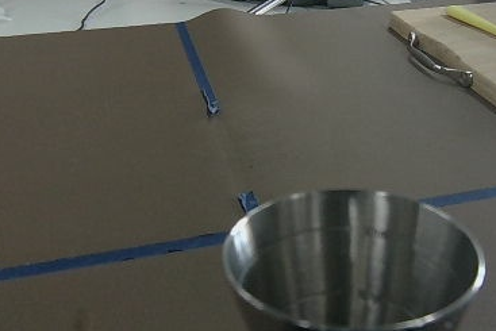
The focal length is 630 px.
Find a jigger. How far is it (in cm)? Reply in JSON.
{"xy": [354, 283], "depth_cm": 20.4}
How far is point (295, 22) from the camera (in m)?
0.688
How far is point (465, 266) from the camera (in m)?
0.185
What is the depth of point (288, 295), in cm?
19.8
